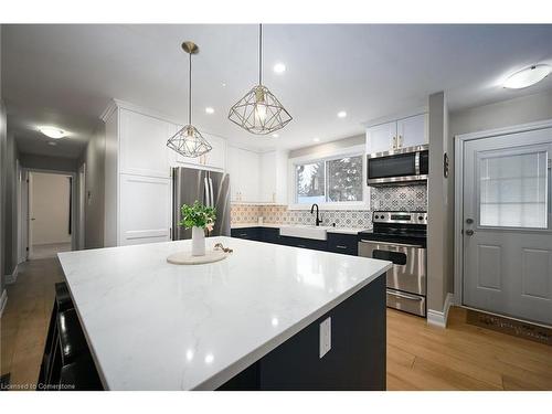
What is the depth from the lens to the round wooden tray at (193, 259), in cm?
142.3
